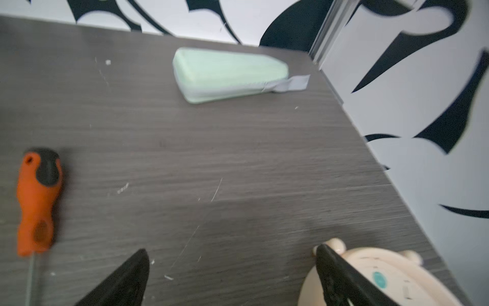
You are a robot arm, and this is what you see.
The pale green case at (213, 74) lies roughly 19.9 centimetres from the fingertips.
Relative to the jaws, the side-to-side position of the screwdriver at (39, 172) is 16.0 centimetres left.
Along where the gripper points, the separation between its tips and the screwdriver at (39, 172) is 5.9 centimetres.
